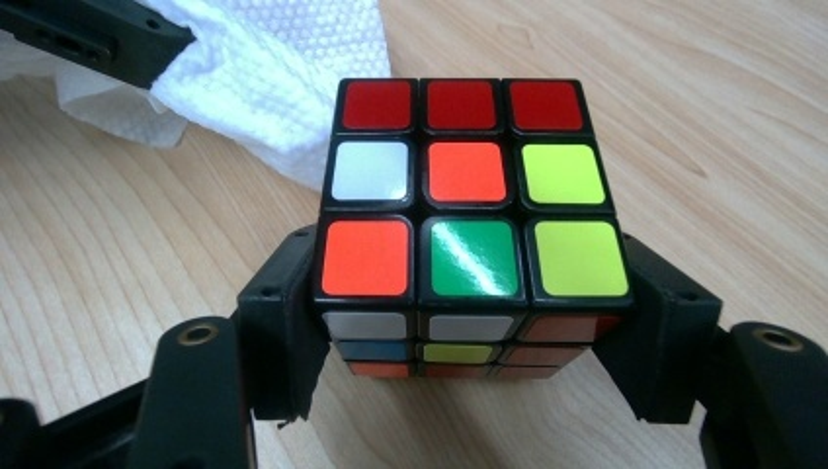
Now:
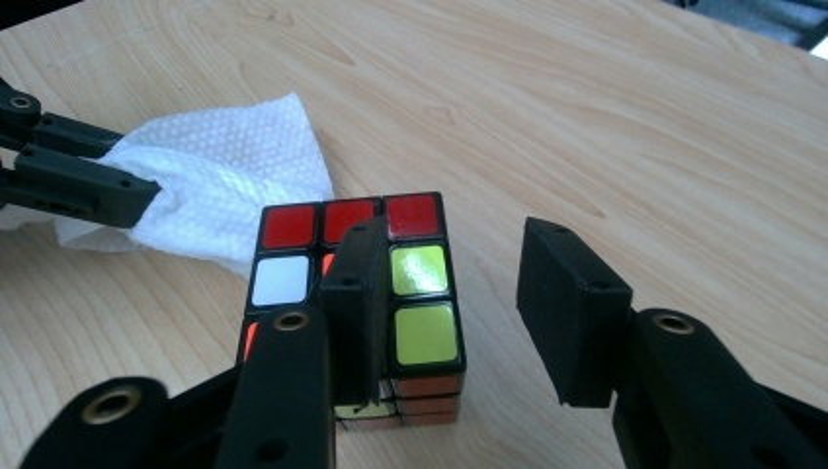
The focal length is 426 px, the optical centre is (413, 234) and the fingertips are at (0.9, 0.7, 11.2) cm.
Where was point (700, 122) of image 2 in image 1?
[824, 78]
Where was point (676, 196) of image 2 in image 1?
[791, 161]
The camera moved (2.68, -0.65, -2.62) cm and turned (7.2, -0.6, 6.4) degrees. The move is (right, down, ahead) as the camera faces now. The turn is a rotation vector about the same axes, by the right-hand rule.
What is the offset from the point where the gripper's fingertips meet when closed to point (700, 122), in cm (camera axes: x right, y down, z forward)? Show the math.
Same point in image 1: (824, 78)
Lens distortion: small
With the camera's turn undone = (824, 78) rotated by (-7.2, 0.6, -6.4) degrees = (798, 92)
Parallax in x = 798 - 700 = 98 px
Pixels from centre = 798 - 413 = 385 px
Depth = (focal length * move right - pixels from centre * move ahead) / parallax = (426 * 2.68 - 385 * (-2.62)) / 98 = (1141.68 - (-1008.7)) / 98 = 2150.38 / 98 = 21.9 cm
Right of the camera ≈ 14.9 cm
Down from the camera ≈ -5.8 cm
Offset = (right, down, depth) - fingertips = (14.9, -5.8, 21.9) - (0.9, 0.7, 11.2) = (14.0, -6.5, 10.7) cm
Is that point where the fingertips would close? no
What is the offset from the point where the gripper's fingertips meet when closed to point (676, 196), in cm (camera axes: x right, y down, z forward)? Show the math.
Same point in image 1: (791, 161)
Lens distortion: small
With the camera's turn undone = (791, 161) rotated by (-7.2, 0.6, -6.4) degrees = (784, 173)
Parallax in x = 784 - 676 = 108 px
Pixels from centre = 784 - 413 = 371 px
Depth = (focal length * move right - pixels from centre * move ahead) / parallax = (426 * 2.68 - 371 * (-2.62)) / 108 = (1141.68 - (-972.02)) / 108 = 2113.7 / 108 = 19.6 cm
Right of the camera ≈ 12.3 cm
Down from the camera ≈ -1.7 cm
Offset = (right, down, depth) - fingertips = (12.3, -1.7, 19.6) - (0.9, 0.7, 11.2) = (11.4, -2.4, 8.4) cm
Is that point where the fingertips would close? no
